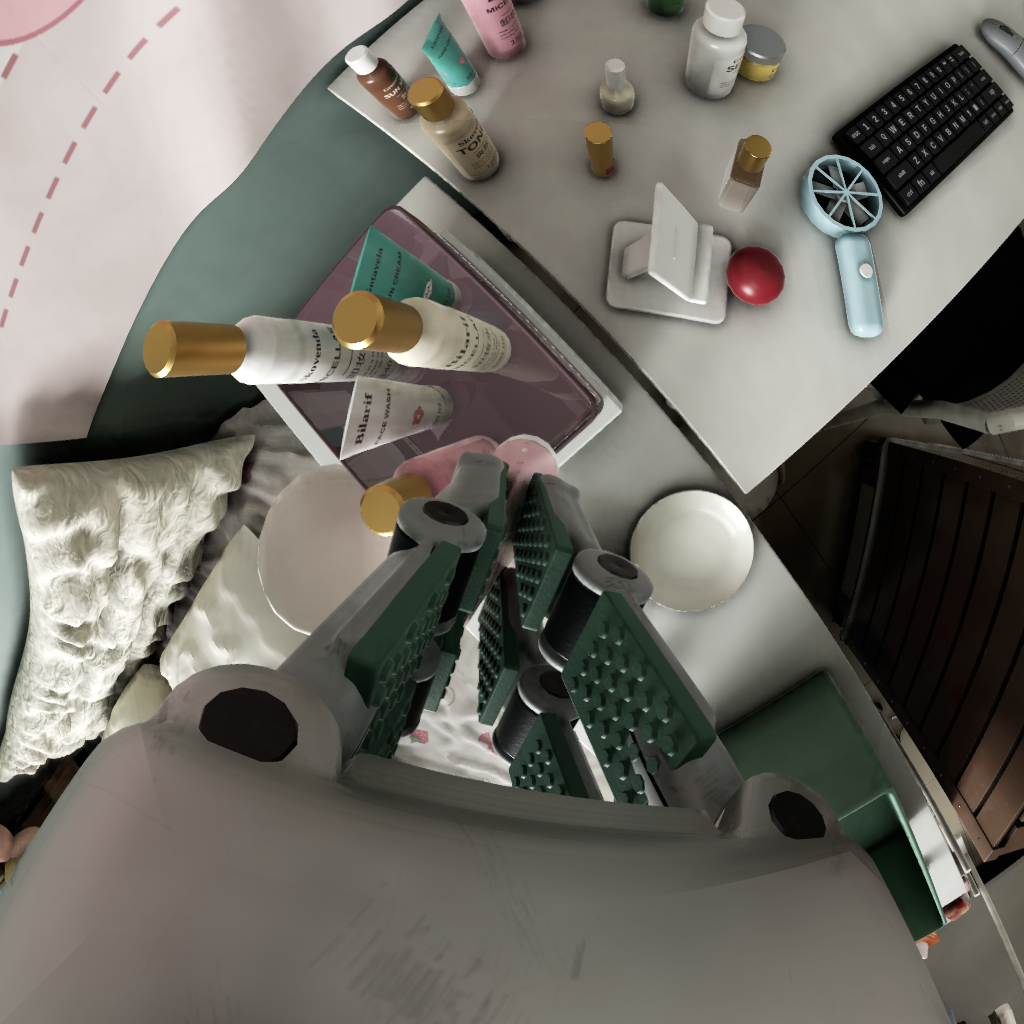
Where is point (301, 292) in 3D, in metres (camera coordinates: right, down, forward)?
(-0.379, -0.395, 0.788)

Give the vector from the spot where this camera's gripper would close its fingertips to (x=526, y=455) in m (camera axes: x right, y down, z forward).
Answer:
(0.010, -0.035, 0.038)

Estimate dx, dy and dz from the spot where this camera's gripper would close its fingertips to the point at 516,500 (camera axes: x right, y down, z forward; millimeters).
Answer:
(6, -19, -4)

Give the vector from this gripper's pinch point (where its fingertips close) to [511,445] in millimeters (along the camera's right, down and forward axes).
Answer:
(5, -43, 74)

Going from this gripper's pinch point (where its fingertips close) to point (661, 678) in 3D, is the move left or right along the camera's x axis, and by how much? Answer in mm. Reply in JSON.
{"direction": "right", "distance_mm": 26}

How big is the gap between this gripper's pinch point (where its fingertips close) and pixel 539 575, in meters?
0.03

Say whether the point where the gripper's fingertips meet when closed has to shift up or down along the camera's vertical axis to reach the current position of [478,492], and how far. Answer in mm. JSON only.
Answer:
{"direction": "up", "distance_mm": 20}

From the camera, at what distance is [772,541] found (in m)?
1.15

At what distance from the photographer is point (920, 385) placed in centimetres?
49.3

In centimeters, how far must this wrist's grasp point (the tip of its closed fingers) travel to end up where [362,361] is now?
22.8

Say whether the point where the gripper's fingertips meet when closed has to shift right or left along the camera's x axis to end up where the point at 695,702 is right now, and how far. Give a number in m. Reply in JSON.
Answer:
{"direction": "right", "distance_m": 0.030}

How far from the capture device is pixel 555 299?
441mm

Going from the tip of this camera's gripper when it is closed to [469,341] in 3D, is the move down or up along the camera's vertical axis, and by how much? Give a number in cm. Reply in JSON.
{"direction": "up", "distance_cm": 10.7}

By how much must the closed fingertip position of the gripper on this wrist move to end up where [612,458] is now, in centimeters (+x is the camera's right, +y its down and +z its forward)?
(10.1, -6.7, 34.0)

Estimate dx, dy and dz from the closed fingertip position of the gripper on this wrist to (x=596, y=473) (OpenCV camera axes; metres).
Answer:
(0.086, -0.053, 0.346)

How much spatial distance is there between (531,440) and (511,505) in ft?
0.36

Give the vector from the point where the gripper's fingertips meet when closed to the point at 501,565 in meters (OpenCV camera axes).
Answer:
(0.002, -0.001, 0.010)

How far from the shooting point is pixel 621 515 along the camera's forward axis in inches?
18.86
